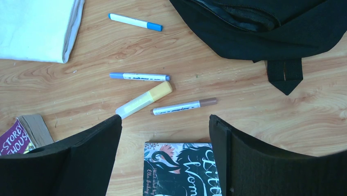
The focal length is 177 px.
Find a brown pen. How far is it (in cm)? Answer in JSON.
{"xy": [184, 107], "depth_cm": 31.9}
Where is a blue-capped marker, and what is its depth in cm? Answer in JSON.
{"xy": [134, 22], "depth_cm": 36.0}
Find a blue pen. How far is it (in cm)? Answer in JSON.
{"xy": [139, 76], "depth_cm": 34.0}
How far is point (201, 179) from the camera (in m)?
0.281
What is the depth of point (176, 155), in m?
0.296
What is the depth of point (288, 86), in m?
0.297
